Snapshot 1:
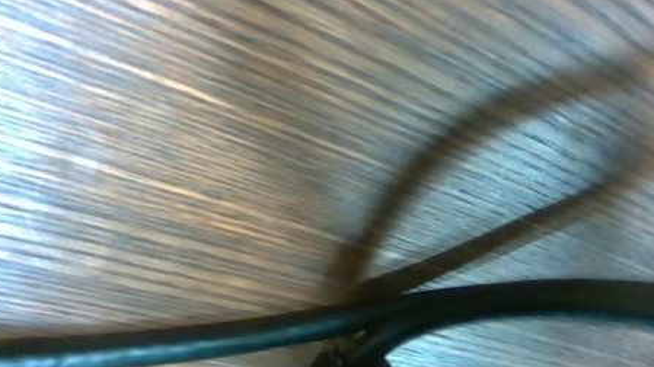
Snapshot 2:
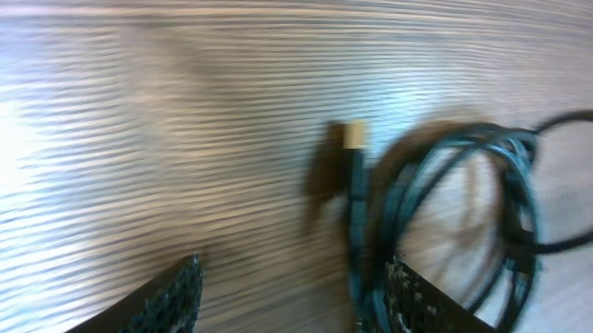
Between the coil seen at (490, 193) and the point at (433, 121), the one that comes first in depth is the point at (433, 121).
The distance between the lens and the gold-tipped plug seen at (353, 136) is 12 centimeters.
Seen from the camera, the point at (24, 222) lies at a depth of 8 centimeters.
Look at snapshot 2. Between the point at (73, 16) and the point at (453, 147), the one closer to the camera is the point at (73, 16).
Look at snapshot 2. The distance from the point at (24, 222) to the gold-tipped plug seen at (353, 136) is 11 centimeters.
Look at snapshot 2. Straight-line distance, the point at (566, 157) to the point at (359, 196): 19 centimeters.
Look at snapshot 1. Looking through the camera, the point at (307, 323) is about 9 centimeters away.
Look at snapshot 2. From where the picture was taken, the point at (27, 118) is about 8 centimeters away.
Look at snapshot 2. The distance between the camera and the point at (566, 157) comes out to 21 centimeters.
